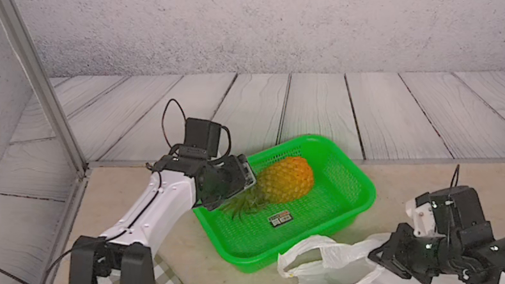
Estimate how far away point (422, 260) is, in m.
0.726
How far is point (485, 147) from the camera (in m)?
1.245
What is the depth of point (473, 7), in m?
0.966
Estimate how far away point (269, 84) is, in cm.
111.0
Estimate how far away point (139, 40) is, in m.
1.019
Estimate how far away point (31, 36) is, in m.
1.000
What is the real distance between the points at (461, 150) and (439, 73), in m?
0.261
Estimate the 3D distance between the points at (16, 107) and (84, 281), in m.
0.622
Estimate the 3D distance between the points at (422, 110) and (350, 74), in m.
0.210
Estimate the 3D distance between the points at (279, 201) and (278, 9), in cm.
40.8
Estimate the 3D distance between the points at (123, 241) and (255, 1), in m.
0.596
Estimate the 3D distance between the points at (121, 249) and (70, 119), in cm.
71.3
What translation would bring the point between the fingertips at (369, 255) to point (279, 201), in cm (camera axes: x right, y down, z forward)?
-15.8, -9.3, 25.6
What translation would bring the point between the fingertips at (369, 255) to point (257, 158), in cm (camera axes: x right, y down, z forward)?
-21.0, -19.2, 28.6
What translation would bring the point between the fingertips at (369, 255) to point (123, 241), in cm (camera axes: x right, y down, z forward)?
-34.4, -4.8, -26.2
